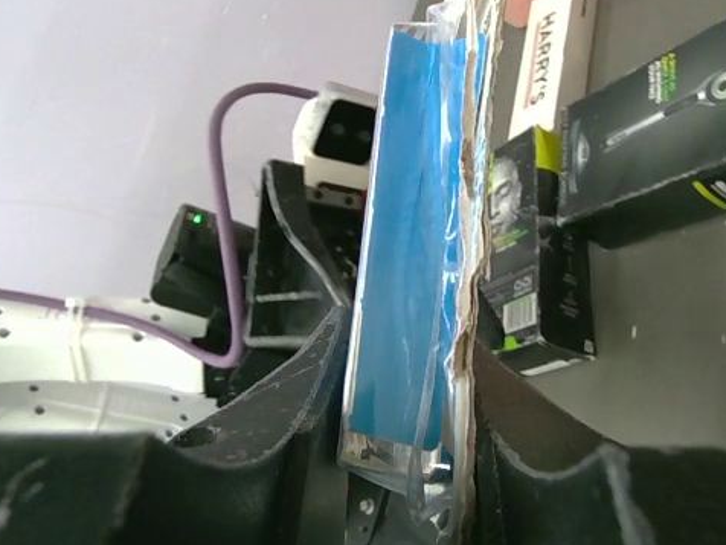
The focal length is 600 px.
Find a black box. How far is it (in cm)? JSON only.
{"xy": [536, 287], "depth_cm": 40.8}
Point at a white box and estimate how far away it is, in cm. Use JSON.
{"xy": [554, 74], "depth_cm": 51.0}
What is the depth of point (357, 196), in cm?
36.1
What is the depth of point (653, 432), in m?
0.356
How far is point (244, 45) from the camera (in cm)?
88.9
